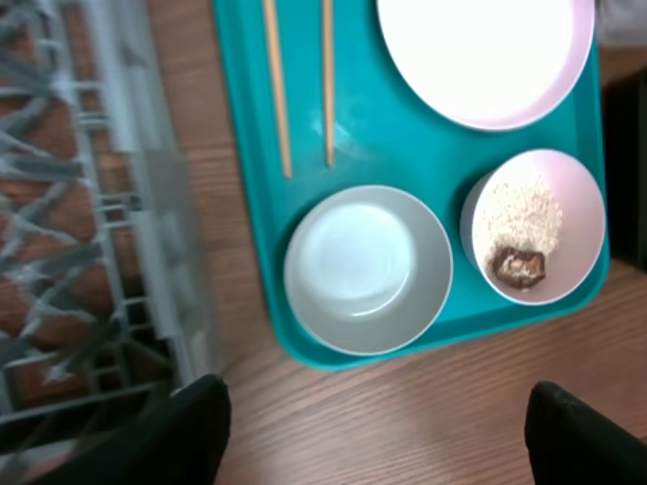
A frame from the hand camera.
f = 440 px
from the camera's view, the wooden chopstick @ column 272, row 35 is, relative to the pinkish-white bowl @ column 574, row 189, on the left.
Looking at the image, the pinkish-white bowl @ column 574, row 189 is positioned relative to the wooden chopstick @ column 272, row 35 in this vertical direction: down.
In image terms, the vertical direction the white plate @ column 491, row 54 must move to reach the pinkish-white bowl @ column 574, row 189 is down.
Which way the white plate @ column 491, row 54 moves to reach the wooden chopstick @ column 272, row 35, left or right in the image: left.
